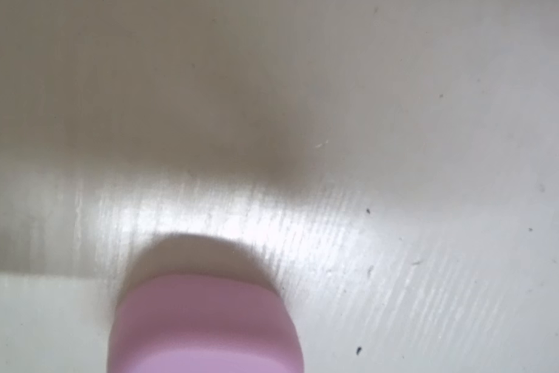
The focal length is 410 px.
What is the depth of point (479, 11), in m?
0.113
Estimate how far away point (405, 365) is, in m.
0.162
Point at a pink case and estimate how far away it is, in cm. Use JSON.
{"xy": [204, 364], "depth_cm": 10.8}
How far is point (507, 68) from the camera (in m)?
0.120
